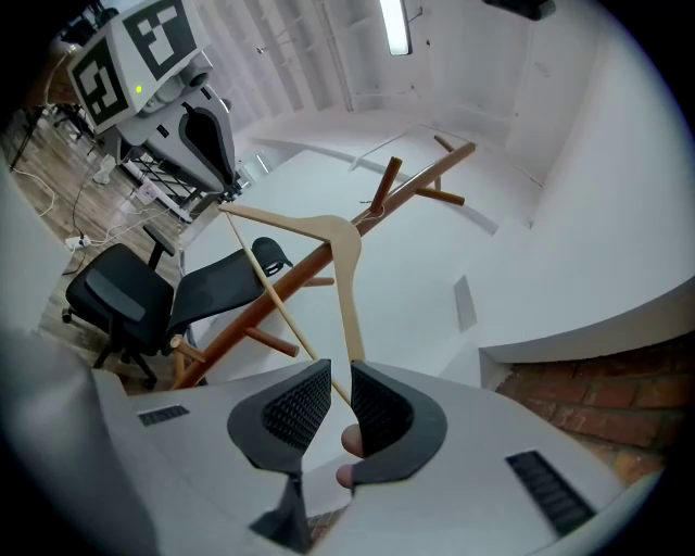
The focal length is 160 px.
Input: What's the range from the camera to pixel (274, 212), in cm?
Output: Around 129.0 cm
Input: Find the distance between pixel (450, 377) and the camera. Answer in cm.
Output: Around 47.4 cm
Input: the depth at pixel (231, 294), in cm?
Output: Around 63.2 cm
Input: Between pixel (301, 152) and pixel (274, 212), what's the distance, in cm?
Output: Around 110.4 cm
